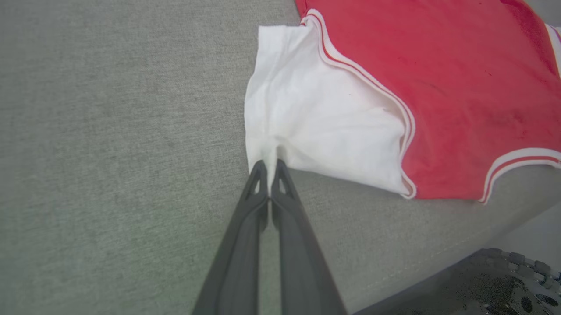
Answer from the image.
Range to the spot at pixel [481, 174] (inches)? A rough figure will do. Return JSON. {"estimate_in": 7}
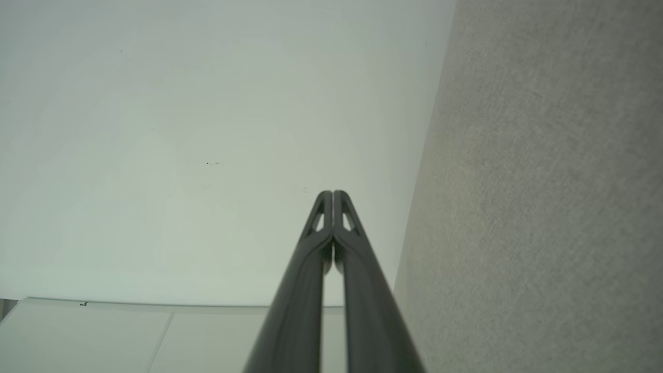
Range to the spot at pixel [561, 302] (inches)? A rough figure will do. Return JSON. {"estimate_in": 6}
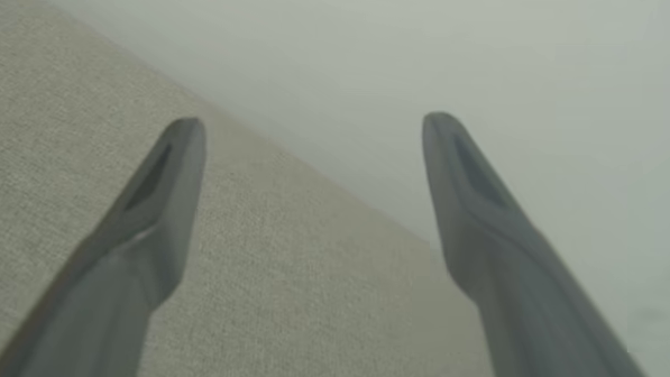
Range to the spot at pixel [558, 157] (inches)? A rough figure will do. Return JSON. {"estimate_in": 29}
